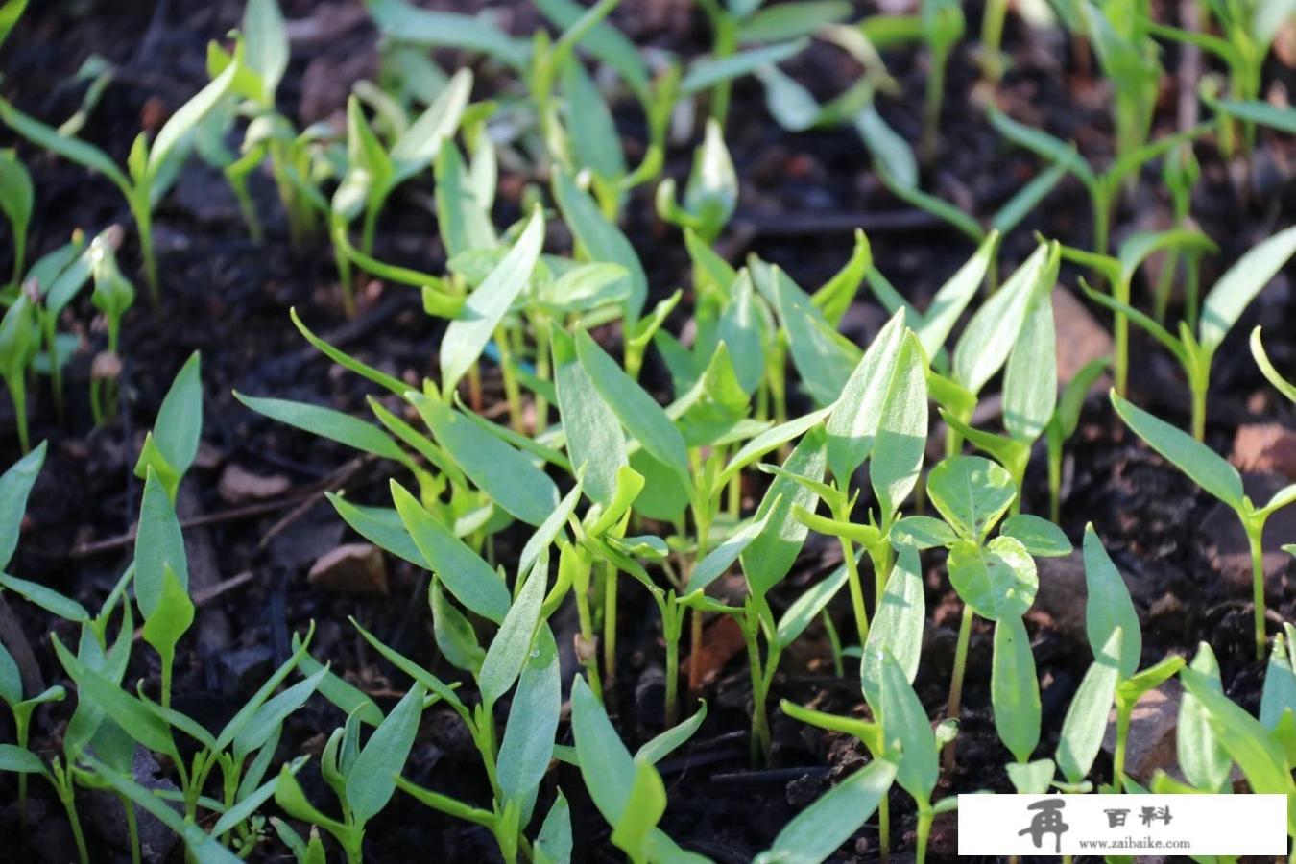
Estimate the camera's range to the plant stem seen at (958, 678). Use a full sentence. From where the picture was taken, the plant stem seen at (958, 678) is about 35.5 centimetres away.
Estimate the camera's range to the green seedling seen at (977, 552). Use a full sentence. From where the picture was taken, the green seedling seen at (977, 552) is about 33.2 centimetres away.
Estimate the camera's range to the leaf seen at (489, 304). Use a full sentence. From where the picture was taken, the leaf seen at (489, 304) is about 37.6 centimetres away.
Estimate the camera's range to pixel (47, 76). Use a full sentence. From where the picture was taken, pixel (47, 76) is about 52.5 centimetres away.
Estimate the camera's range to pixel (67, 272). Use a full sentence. From where the picture was taken, pixel (67, 272) is about 41.6 centimetres away.
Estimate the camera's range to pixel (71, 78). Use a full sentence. From where the picture was taken, pixel (71, 78) is about 52.1 centimetres away.
